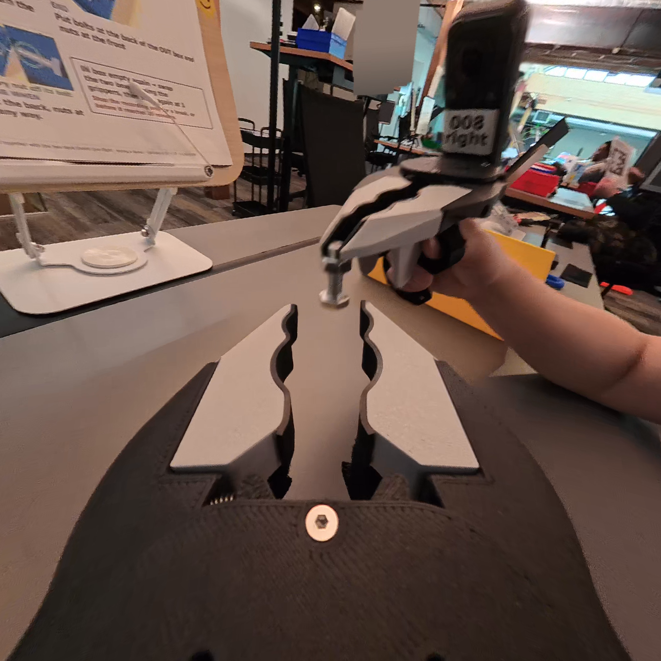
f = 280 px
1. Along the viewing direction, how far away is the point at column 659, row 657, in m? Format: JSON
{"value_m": 0.172}
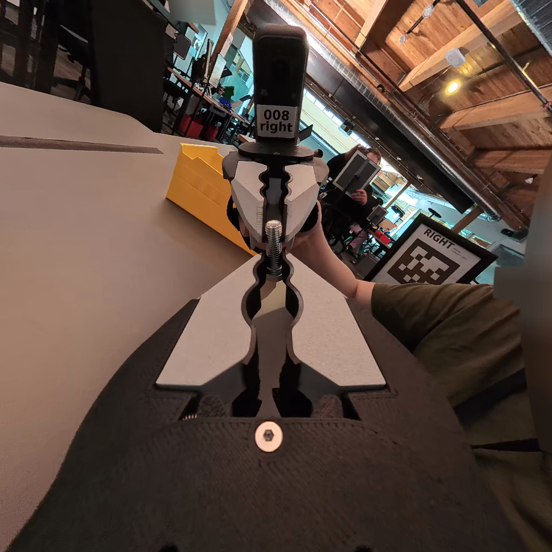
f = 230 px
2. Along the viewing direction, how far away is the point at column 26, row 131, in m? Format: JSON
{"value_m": 0.334}
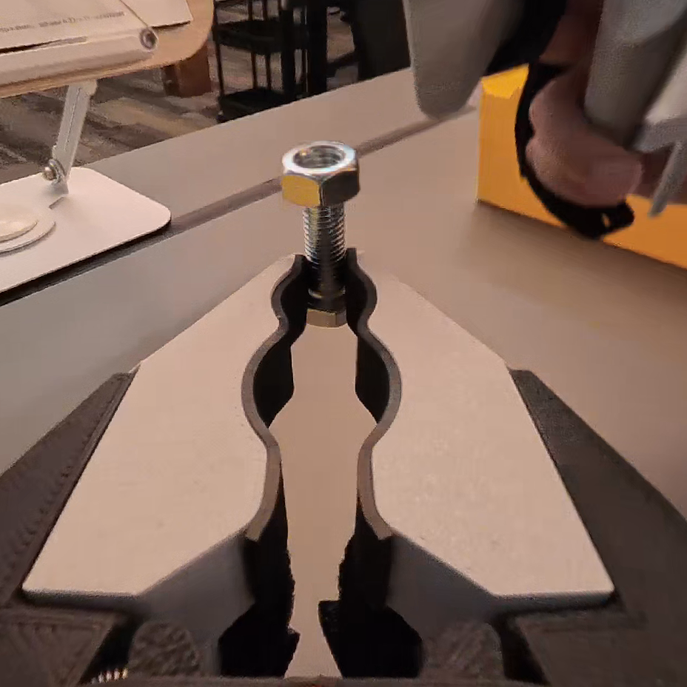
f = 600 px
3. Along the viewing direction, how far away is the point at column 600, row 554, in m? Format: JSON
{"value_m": 0.070}
